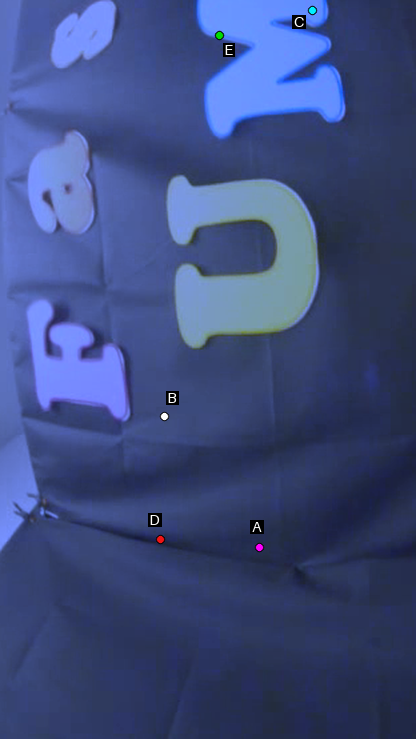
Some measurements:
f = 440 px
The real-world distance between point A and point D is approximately 0.302m.
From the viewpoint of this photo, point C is 0.631m away.
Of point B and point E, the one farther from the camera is point B.
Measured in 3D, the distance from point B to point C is 1.014m.
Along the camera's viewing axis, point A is 0.974m out.
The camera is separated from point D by 1.094m.
